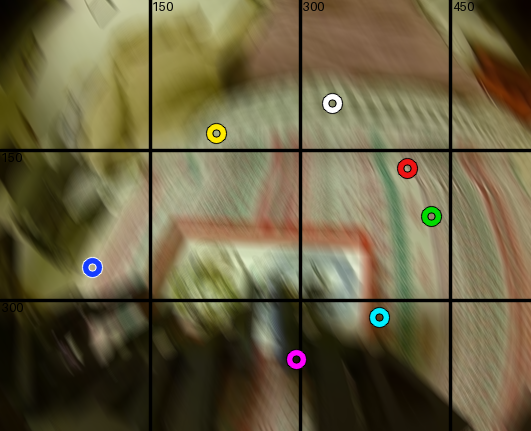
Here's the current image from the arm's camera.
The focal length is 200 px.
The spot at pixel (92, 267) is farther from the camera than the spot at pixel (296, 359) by 255 millimeters.
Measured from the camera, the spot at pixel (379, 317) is 146 millimeters away.
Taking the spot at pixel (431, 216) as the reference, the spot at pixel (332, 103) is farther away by 117 millimeters.
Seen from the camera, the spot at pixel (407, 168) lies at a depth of 226 millimeters.
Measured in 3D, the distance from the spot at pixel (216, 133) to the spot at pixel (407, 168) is 316 millimeters.
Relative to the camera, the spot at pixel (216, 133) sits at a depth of 326 millimeters.
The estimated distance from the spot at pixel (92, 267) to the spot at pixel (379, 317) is 506 millimeters.
